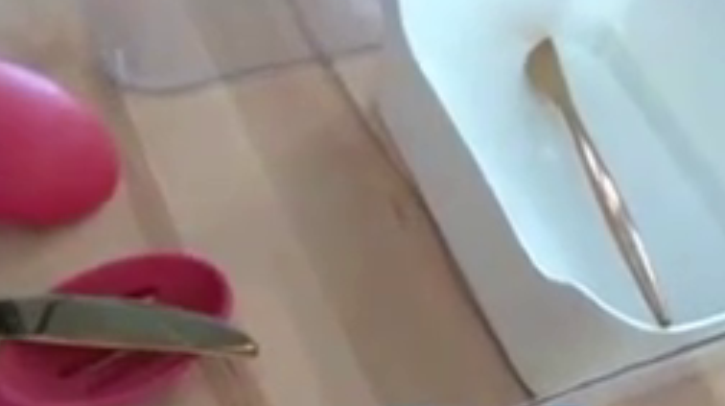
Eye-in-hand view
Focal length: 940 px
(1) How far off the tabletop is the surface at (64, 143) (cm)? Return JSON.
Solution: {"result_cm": 2.4}
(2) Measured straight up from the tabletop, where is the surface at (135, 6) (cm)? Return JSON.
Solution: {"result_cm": 0.0}
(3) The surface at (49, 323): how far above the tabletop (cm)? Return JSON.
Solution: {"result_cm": 1.9}
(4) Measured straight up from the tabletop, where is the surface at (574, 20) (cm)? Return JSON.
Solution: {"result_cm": 2.1}
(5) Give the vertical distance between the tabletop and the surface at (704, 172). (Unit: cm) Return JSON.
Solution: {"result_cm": 1.7}
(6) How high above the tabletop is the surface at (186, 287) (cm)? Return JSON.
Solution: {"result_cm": 1.6}
